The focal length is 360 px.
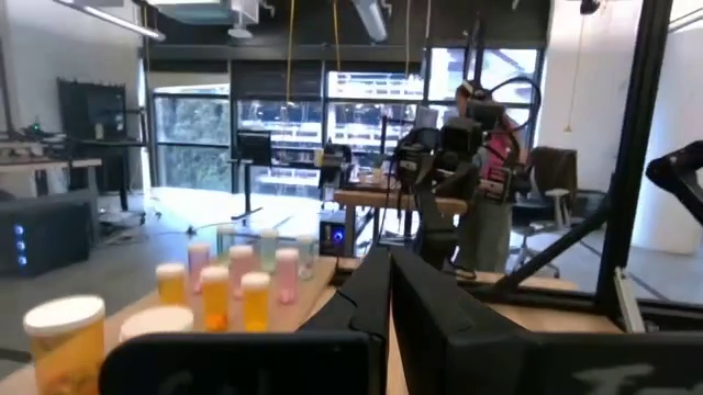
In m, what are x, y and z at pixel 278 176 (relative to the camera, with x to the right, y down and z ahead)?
(-1.041, -0.337, 4.833)

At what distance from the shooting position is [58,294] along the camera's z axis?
2.306 m

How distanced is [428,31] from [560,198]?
2605mm

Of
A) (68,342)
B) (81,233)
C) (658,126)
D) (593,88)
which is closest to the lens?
(68,342)

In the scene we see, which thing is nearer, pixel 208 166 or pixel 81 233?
pixel 81 233

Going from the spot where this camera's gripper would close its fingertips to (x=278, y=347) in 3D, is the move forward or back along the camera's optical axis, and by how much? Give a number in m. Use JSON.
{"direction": "back", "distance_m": 0.074}

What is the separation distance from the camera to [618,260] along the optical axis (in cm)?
71.0

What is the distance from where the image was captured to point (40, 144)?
9.729 ft

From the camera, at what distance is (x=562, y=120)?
163.83 inches

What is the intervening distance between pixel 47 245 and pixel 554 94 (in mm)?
5153

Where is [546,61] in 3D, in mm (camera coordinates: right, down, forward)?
(2266, -1648, 4178)

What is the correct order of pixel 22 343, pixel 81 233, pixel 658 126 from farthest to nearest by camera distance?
pixel 658 126, pixel 81 233, pixel 22 343

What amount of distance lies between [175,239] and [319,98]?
2505mm

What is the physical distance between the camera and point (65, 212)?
8.979 ft

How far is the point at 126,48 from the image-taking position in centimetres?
453.9

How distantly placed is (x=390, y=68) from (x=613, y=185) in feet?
13.704

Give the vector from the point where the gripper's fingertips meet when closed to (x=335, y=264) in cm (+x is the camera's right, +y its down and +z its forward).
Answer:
(-4.1, 8.2, 45.2)

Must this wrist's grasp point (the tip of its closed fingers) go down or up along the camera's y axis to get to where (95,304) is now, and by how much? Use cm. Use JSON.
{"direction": "down", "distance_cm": 5.9}

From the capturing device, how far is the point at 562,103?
163.01 inches

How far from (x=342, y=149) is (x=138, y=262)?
255.3 centimetres

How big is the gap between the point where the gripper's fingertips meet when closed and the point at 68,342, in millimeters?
263

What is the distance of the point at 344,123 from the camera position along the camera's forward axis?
15.587ft

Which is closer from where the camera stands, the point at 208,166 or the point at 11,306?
the point at 11,306

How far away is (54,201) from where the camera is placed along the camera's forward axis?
273.4 cm

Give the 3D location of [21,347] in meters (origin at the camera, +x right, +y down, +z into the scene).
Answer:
(-1.674, 0.735, 1.770)

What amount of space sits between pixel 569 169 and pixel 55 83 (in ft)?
17.219
